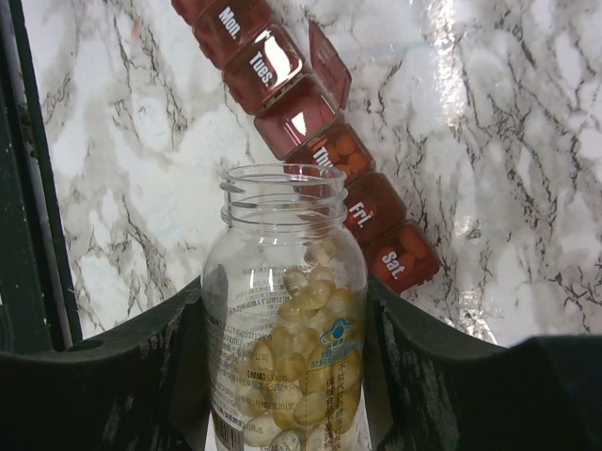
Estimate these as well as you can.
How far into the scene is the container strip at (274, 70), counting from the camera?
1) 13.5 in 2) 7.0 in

2) 7.0 in

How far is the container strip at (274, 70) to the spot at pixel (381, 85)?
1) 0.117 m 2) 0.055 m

2) 0.055 m

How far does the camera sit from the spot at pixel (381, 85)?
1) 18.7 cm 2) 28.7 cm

1) 18.7 cm

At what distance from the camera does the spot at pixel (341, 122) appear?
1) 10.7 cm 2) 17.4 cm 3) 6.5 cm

2) 17.4 cm

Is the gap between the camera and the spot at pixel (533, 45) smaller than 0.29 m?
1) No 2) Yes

2) Yes

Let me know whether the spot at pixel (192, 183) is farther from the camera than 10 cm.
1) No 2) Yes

2) Yes

